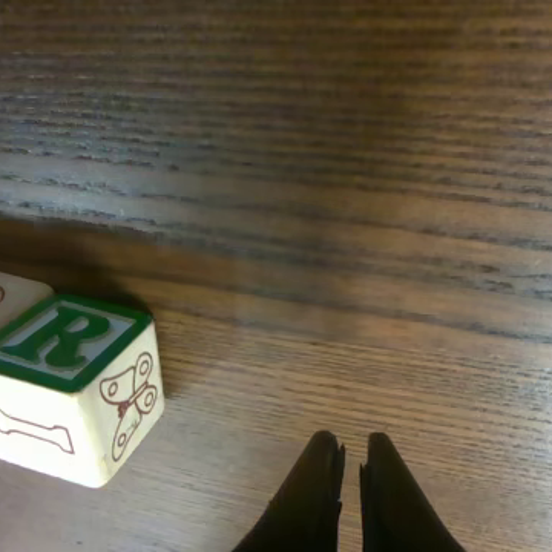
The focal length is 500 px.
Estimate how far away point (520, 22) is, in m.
0.07
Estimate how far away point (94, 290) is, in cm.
12.5
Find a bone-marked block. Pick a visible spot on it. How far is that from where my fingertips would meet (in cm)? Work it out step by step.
Where the fingertips would meet: pixel (347, 457), depth ≈ 9.5 cm
Bone-marked block: pixel (62, 374), depth ≈ 10.3 cm
Forward = object depth - fingertip depth = 10.3 - 9.5 = 0.8 cm
Right of the fingertips ≈ -6.0 cm
Down from the fingertips ≈ -1.4 cm
Total distance = √(forward² + right² + down²) = √(0.8² + (-6.0)² + (-1.4)²) = 6.2 cm
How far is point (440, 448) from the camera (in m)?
0.12
